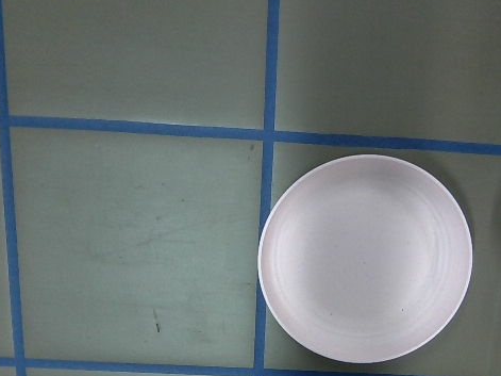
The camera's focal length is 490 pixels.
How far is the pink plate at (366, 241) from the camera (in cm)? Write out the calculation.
True size ≈ 19.8 cm
Opposite edges: (259, 258), (471, 258)
Size in pixels = 471 - 259 = 212 px
Distance from the camera = focal length · true size / size in pixels = 490 · 19.8 / 212 = 45.8 cm
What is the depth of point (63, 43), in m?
0.432
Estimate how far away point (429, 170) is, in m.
0.464
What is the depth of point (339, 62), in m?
0.441
